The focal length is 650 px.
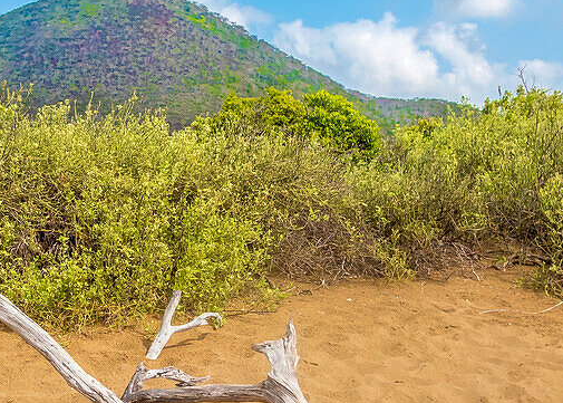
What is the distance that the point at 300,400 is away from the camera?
3.65 meters

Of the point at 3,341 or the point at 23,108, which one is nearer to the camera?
the point at 3,341

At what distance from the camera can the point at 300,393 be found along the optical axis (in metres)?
3.65

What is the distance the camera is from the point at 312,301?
6.84 metres

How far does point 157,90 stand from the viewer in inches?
1864

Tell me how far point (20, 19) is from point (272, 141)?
6130 cm

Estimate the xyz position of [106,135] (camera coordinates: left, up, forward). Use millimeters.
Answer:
(1847, 699, 6667)

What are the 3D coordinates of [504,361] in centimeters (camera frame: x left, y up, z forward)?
(-170, -126, 546)

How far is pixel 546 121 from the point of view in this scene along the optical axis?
385 inches

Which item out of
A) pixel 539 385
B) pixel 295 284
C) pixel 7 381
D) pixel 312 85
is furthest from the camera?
pixel 312 85

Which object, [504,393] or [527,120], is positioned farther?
[527,120]

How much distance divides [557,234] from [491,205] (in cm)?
111

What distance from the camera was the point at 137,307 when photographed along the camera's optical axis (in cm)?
564

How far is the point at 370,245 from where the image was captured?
309 inches

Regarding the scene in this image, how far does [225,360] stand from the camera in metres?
5.00

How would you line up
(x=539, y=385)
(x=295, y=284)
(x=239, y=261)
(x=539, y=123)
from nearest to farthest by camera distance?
(x=539, y=385), (x=239, y=261), (x=295, y=284), (x=539, y=123)

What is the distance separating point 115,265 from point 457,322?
10.5ft

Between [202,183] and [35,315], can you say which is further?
[202,183]

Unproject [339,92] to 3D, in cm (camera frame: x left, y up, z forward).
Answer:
(-461, 931, 5826)

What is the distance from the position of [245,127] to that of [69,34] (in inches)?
2139

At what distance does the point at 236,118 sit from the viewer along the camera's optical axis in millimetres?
8398

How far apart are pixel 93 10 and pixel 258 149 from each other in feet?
196

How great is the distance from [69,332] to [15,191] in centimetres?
144
